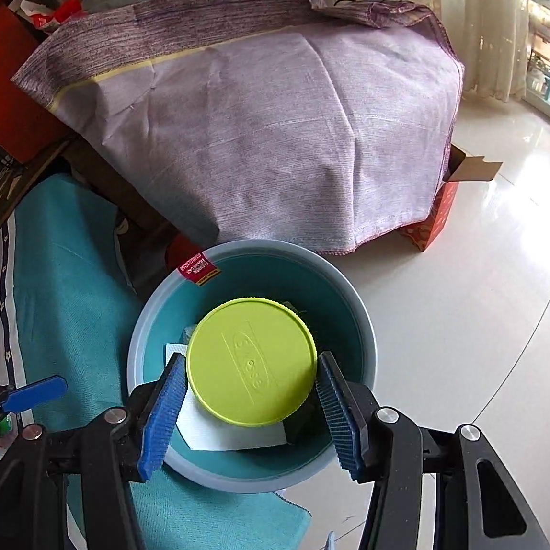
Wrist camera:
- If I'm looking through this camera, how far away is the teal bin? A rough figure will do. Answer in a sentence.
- The teal bin sits about 31 centimeters away.
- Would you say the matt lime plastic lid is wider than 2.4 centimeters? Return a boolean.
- True
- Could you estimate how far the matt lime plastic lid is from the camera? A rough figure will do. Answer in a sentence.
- Its depth is about 12 centimeters.
